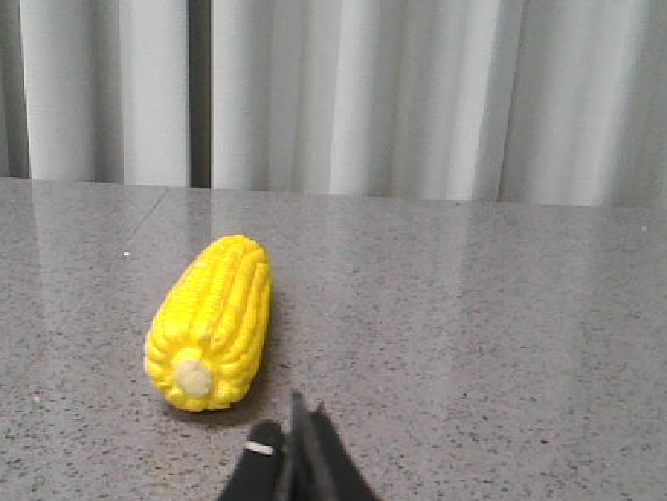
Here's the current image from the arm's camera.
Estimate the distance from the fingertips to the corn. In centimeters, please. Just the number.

19.6

